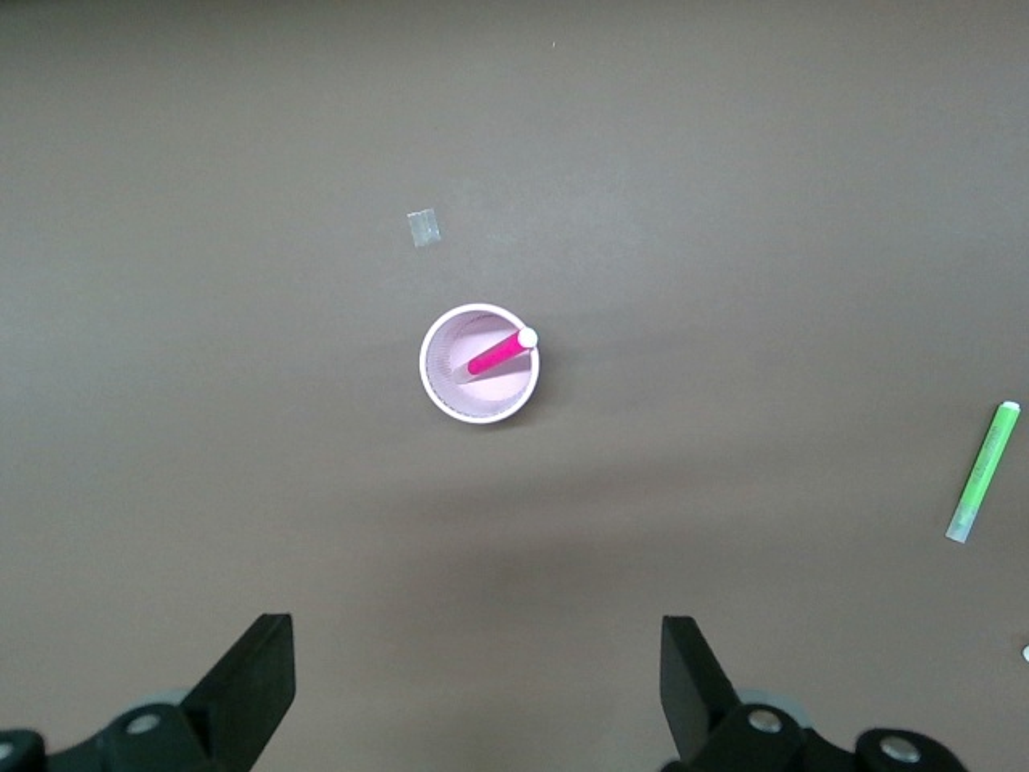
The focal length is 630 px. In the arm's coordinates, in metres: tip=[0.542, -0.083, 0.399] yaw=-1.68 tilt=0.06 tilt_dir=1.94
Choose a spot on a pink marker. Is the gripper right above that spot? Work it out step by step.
Pink marker: at (520, 341)
Spot straight below the gripper: (533, 409)
Gap right in the image ≈ -0.005 m
Gap up in the image ≈ 0.065 m
Image right, in the arm's axes = (cos(yaw), sin(yaw)) = (cos(-1.68), sin(-1.68)) = (-0.109, -0.994)
Image up, in the arm's axes = (-sin(yaw), cos(yaw)) = (0.994, -0.109)
Move = gap right × image right + gap up × image up = -0.005 × (-0.109, -0.994) + 0.065 × (0.994, -0.109) = (0.065, -0.002) m
New position = tip + move = (0.542, -0.083) + (0.065, -0.002) = (0.607, -0.085) m
Distance to move = √(0.065² + (-0.002)²) = 0.065 m
Lined up (within 0.02 m)? 0.065 ≥ 0.02, so no
